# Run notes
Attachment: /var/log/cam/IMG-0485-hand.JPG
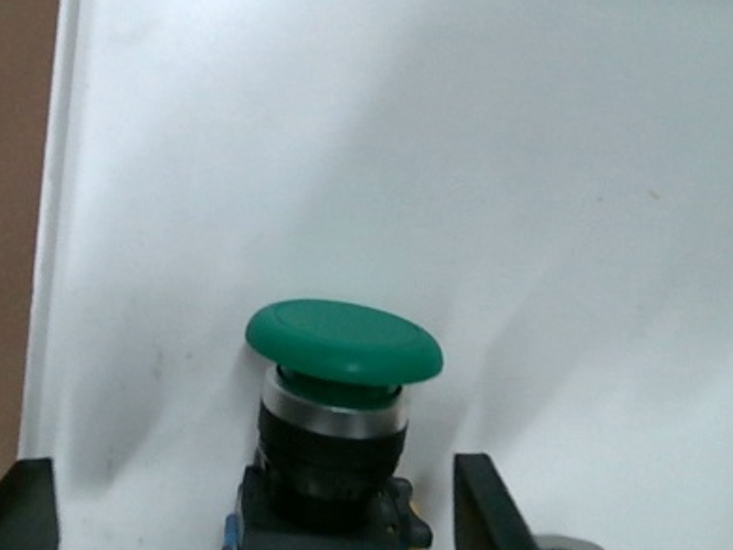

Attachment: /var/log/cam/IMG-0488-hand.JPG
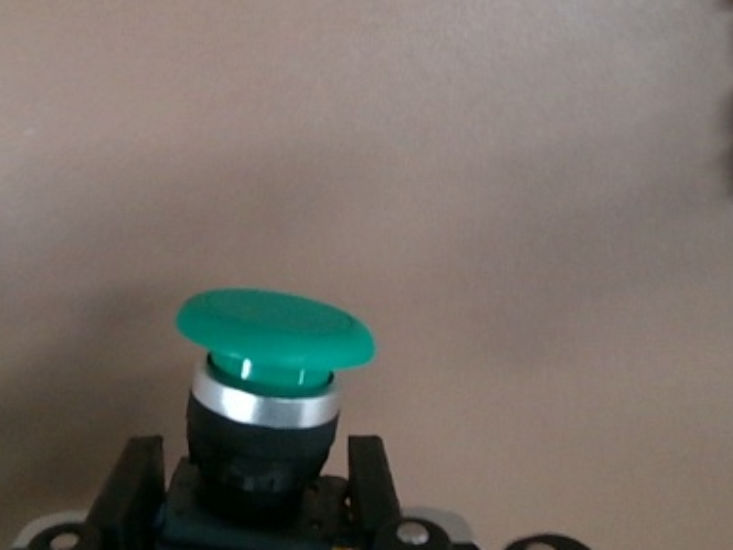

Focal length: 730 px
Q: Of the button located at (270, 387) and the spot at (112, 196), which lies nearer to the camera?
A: The button located at (270, 387).
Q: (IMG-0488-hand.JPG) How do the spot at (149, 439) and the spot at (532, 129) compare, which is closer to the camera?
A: The spot at (149, 439).
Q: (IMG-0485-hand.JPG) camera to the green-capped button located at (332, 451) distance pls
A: 16.0 cm.
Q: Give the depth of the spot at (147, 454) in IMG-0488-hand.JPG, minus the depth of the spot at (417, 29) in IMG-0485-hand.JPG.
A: -5.4 cm.
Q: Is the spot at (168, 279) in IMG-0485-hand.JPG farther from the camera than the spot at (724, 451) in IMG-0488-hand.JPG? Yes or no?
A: No.
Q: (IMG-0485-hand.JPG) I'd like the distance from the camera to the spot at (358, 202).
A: 20.8 cm.
